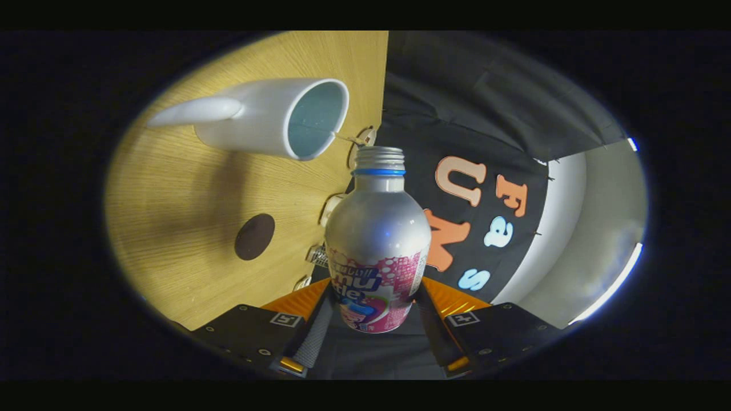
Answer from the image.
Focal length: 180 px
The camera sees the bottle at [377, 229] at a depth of 92 mm.
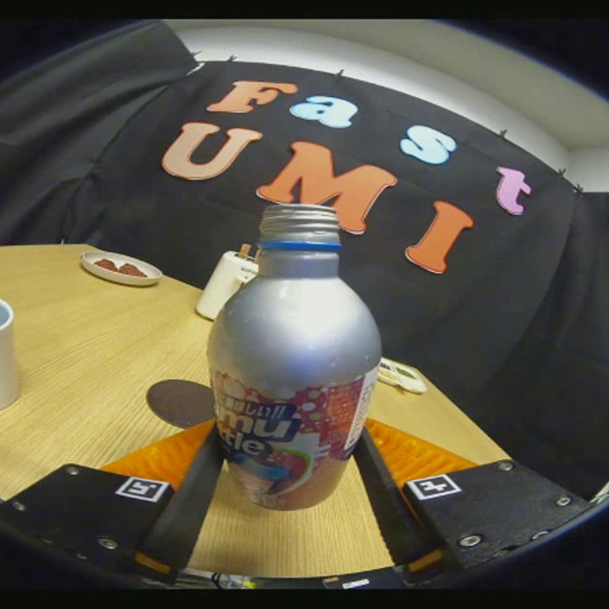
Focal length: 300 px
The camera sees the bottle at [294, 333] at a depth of 93 mm.
